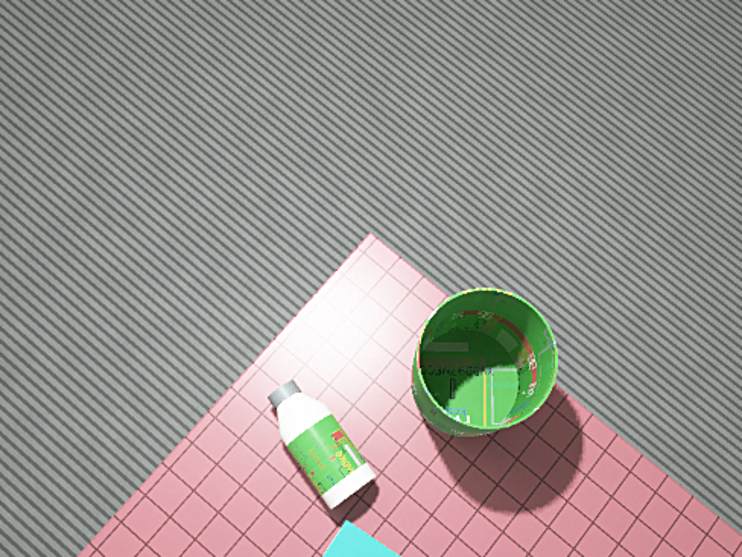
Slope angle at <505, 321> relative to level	89 degrees
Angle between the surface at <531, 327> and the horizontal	90 degrees
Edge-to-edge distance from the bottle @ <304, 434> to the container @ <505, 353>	2.8 in
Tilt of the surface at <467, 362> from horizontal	0 degrees
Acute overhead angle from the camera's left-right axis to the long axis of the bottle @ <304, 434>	54 degrees
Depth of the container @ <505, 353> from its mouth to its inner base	5.8 in
